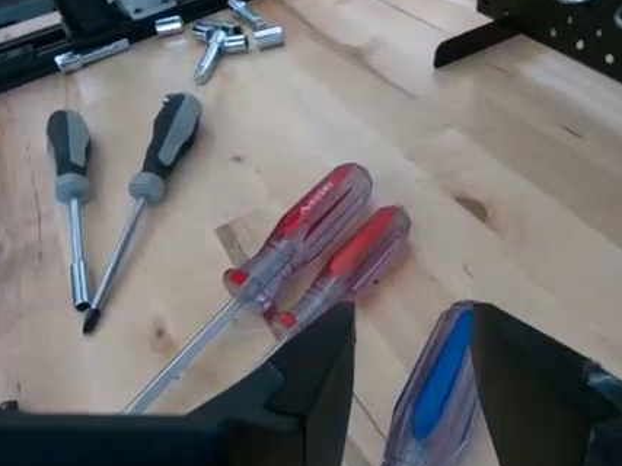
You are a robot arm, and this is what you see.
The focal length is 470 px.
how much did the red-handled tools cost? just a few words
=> can't tell from a photo
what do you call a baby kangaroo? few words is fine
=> a joey
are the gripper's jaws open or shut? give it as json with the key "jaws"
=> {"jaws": "open"}
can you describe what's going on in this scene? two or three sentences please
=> a bunch of hand tools are spread out on a light wooden work surface, with grey and black handles on the left and clear red ones in the middle. some shiny metal sockets or similar pieces sit near the top, and there's a black perforated metal part in the upper right corner. dark gripper jaws reach in from the bottom, on either side of a clear and blue handle.
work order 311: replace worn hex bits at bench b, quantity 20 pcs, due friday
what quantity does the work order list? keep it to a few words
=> 20 pcs
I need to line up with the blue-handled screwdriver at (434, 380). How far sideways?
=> Estimate: 0.015m right.
